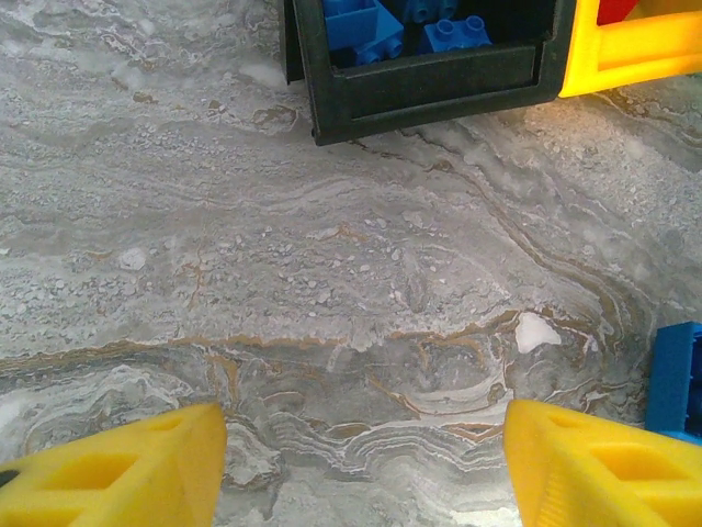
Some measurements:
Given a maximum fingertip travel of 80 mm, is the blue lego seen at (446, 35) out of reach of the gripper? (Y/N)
Y
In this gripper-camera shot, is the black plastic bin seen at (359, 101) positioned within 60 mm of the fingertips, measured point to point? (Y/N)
N
